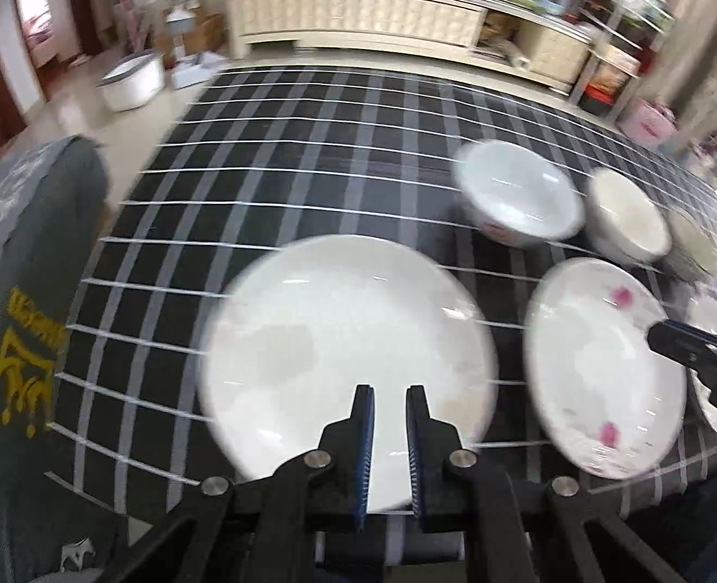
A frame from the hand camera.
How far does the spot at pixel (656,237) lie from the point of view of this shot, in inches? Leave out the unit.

9.8

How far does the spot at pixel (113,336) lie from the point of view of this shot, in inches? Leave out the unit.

8.7

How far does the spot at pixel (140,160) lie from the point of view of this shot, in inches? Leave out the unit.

37.0

